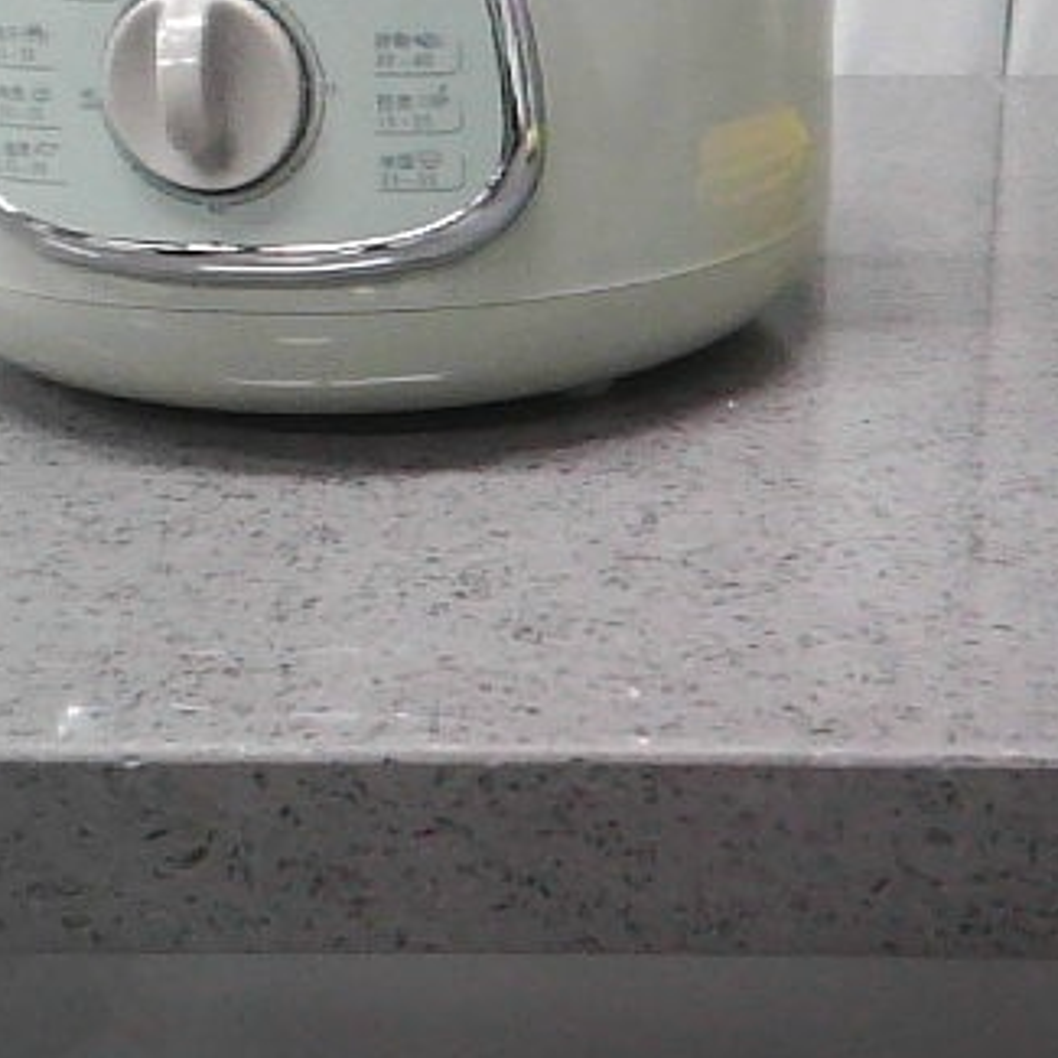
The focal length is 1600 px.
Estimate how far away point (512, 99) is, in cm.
32.0
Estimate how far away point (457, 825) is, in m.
0.257
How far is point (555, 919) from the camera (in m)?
0.264
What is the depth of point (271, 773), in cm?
25.4
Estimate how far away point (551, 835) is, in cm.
25.7
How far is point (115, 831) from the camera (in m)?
0.258
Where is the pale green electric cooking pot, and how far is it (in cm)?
(190, 112), 29.7 cm
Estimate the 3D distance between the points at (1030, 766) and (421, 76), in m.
0.174
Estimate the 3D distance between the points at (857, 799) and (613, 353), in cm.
14.1
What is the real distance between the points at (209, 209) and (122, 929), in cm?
13.8
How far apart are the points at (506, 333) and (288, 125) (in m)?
0.063
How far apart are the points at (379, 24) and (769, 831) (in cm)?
17.0
